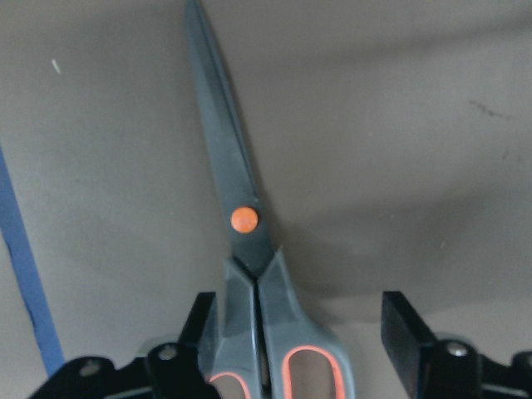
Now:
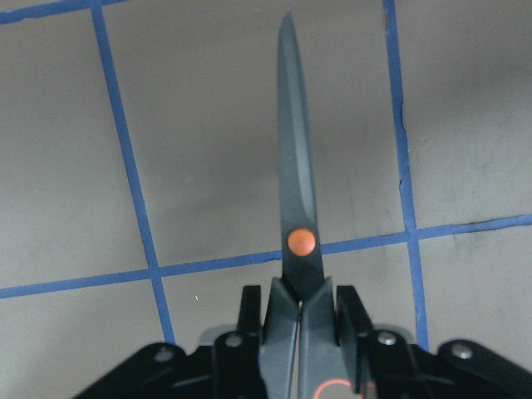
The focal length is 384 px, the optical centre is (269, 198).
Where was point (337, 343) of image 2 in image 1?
on the gripper
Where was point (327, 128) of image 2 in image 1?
out of view
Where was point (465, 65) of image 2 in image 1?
out of view
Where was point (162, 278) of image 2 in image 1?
out of view
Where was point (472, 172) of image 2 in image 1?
out of view
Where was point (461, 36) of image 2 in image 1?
out of view
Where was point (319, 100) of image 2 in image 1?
out of view
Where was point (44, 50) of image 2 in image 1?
out of view
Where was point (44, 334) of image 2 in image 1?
out of view
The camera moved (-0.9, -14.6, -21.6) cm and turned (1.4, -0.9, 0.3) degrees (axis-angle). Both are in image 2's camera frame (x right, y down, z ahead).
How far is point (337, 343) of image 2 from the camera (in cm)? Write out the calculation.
Match in image 1: it moves with the camera, so can't triangulate
Depth ≈ 14.3 cm
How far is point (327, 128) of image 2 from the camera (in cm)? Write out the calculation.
Match in image 1: out of view, so can't triangulate
Depth ≈ 33.6 cm
